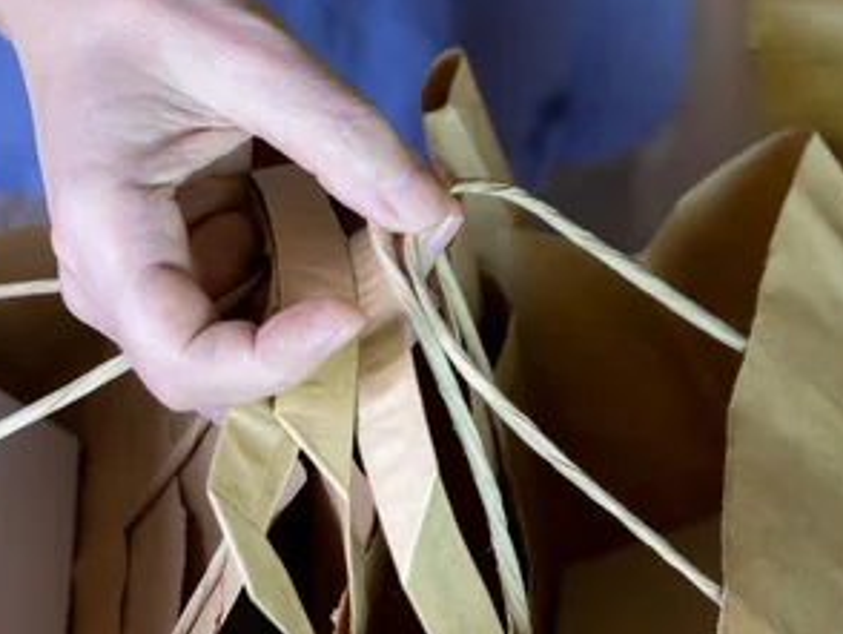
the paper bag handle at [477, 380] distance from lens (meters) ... 0.748
